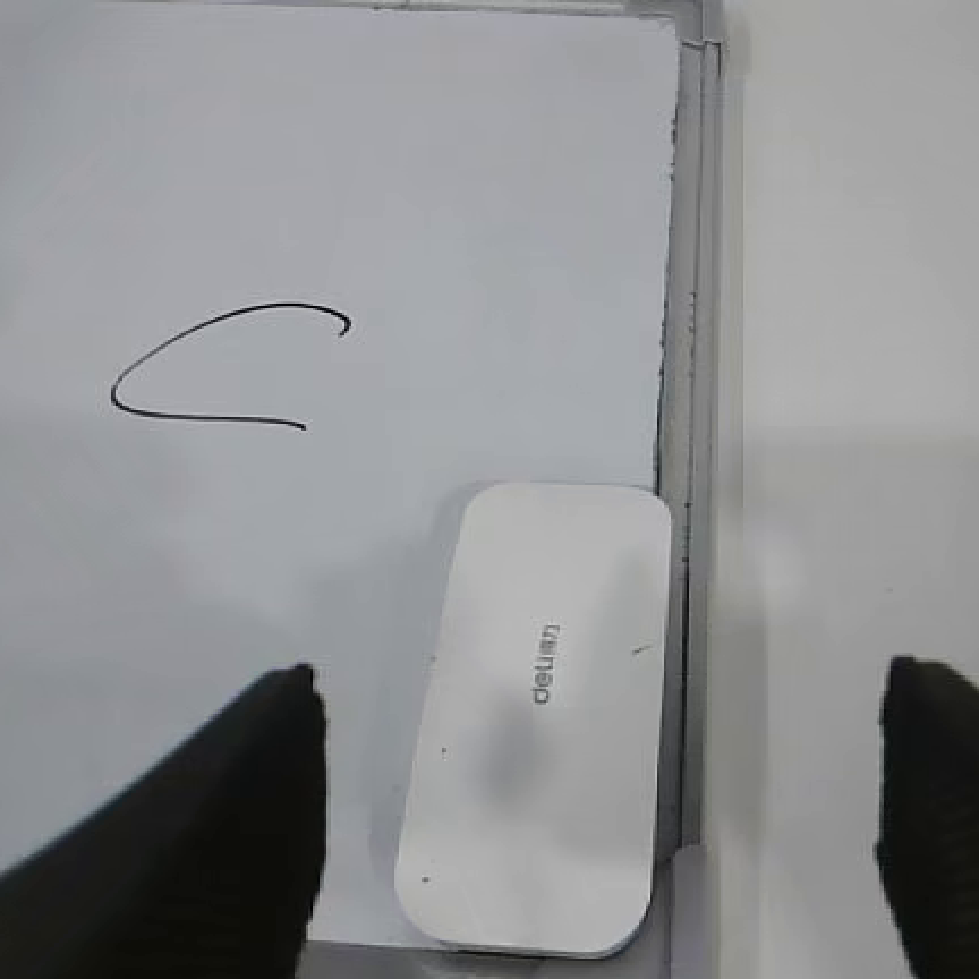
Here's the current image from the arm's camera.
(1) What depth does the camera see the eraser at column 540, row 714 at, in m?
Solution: About 0.281m.
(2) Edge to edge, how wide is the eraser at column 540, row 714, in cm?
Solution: 6.1cm or so.
